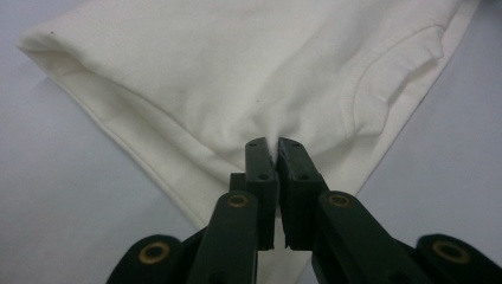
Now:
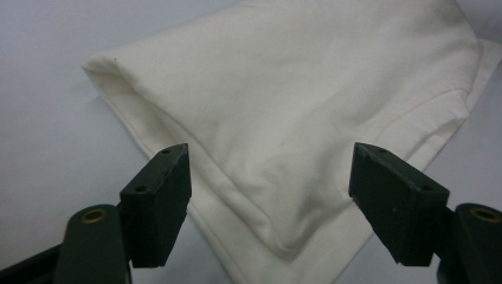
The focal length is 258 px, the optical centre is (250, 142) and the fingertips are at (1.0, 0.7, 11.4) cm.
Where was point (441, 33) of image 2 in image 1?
out of view
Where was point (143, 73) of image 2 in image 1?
[89, 45]
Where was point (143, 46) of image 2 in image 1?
[84, 15]
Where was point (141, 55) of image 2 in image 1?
[82, 23]
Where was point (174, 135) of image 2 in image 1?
[139, 111]
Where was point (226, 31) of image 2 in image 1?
out of view
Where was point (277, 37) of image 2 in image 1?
out of view
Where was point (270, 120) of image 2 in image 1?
[243, 80]
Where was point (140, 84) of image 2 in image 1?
[88, 58]
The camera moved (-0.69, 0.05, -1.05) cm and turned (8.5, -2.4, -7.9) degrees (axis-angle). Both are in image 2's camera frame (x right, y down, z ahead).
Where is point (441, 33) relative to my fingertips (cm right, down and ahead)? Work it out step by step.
In image 1: out of view, so can't triangulate
Depth ≈ 22.7 cm
Right of the camera ≈ 17.0 cm
Down from the camera ≈ -9.7 cm
From the fingertips = (right, down, depth) - fingertips = (17.0, -9.7, 22.7) - (1.0, 0.7, 11.4) = (16.0, -10.4, 11.3) cm
Between the fingers? no
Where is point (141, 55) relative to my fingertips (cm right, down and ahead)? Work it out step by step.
In image 1: (82, 23)
Lens distortion: small
Without the rotation = (82, 23) rotated by (-8.5, 2.4, 7.9) degrees = (120, 50)
Parallax in x = 120 - 141 = -21 px
Pixels from centre = 120 - 250 = -130 px
Depth = (focal length · move right - pixels from centre · move ahead) / parallax = (258 · (-0.69) - (-130) · (-1.05)) / (-21) = (-178.02 - 136.5) / (-21) = -314.52 / (-21) = 15.0 cm
Right of the camera = (x - centre x) · depth / focal length = (141 - 250) · 15.0 / 258 = -6.3 cm
Down from the camera = (y - centre y) · depth / focal length = (55 - 142) · 15.0 / 258 = -5.1 cm
From the fingertips = (right, down, depth) - fingertips = (-6.3, -5.1, 15.0) - (1.0, 0.7, 11.4) = (-7.3, -5.8, 3.6) cm
Between the fingers? no
